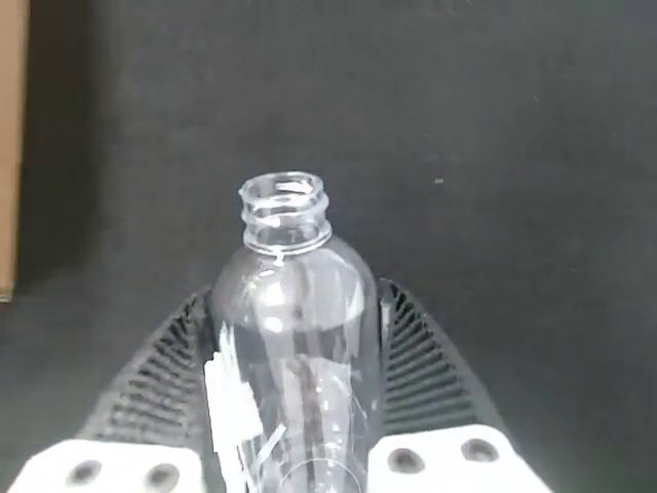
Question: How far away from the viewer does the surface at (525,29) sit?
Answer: 20 cm.

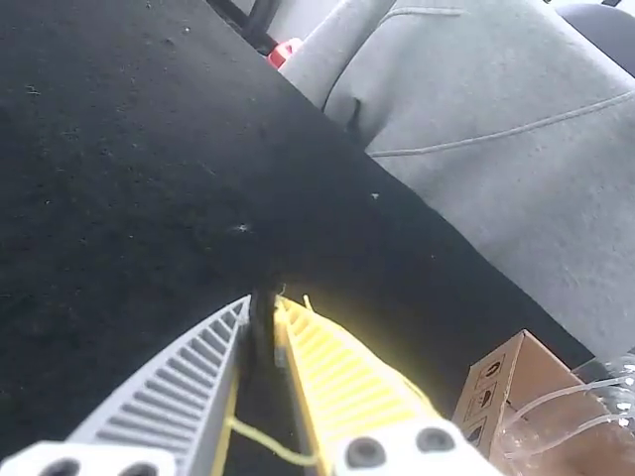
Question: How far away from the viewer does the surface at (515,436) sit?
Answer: 29 cm.

